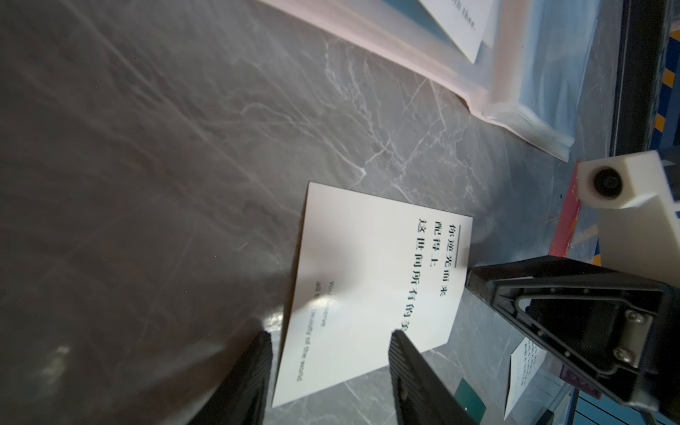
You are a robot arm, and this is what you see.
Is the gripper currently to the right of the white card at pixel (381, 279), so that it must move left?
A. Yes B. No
B. No
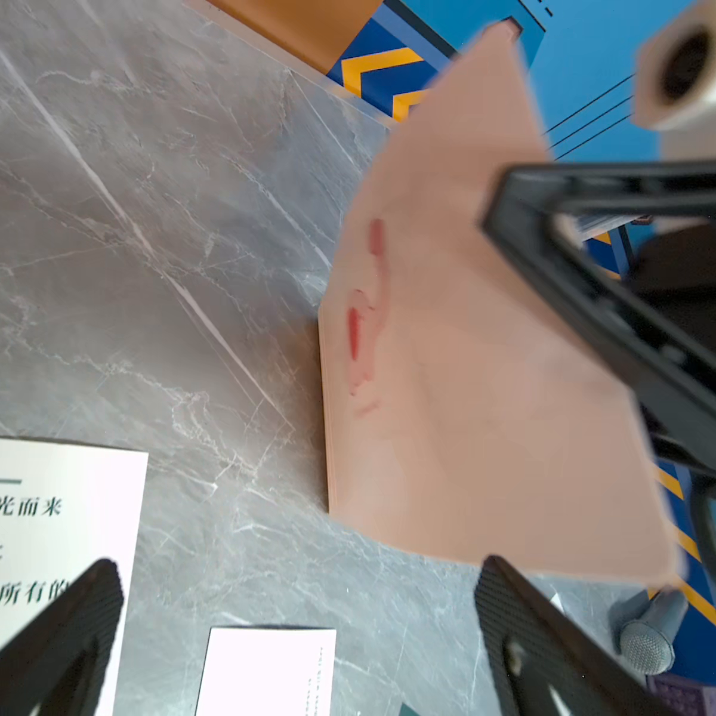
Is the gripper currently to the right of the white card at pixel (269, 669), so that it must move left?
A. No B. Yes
B. Yes
